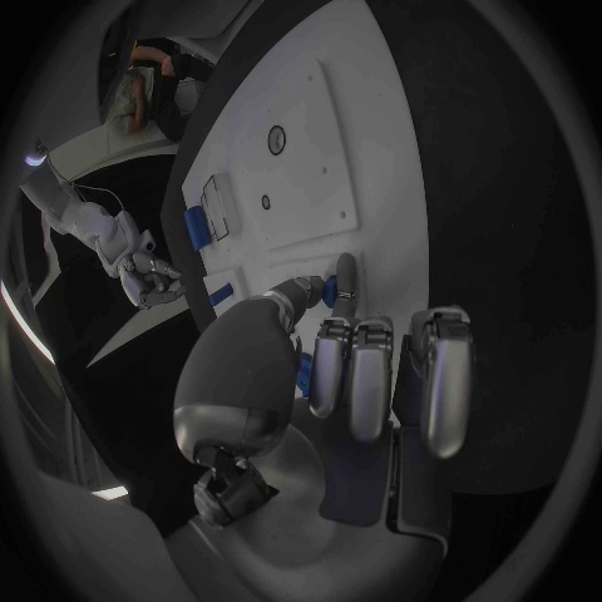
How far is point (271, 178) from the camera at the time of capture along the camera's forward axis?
0.143 meters

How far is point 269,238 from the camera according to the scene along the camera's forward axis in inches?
6.91

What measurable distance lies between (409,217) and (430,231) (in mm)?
19

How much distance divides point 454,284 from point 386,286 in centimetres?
5.6

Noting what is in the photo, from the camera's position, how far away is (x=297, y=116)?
105 millimetres

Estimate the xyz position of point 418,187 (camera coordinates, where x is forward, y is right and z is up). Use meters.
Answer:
(0.089, 0.075, 0.060)

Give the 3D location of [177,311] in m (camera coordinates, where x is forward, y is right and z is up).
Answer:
(1.206, -1.076, -0.069)

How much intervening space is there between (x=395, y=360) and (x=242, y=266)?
0.713 feet

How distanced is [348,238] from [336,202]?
0.026 m

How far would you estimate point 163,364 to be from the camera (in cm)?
105.1

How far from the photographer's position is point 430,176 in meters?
0.085

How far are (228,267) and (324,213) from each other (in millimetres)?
196

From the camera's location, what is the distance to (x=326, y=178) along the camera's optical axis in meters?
0.116

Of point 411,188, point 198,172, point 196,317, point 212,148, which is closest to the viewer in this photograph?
point 411,188

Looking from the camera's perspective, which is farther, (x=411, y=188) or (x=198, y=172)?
(x=198, y=172)

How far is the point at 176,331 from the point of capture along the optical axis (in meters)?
1.180

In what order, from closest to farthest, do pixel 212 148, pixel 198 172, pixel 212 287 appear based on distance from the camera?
pixel 212 148, pixel 198 172, pixel 212 287

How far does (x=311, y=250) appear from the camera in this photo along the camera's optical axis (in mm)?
159

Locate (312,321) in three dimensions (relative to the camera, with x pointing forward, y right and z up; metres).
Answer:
(0.198, 0.009, -0.019)

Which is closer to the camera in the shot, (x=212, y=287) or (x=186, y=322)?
(x=212, y=287)

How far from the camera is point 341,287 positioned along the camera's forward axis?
0.428 ft

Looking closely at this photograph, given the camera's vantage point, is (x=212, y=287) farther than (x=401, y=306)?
Yes

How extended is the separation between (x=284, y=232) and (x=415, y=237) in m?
0.115
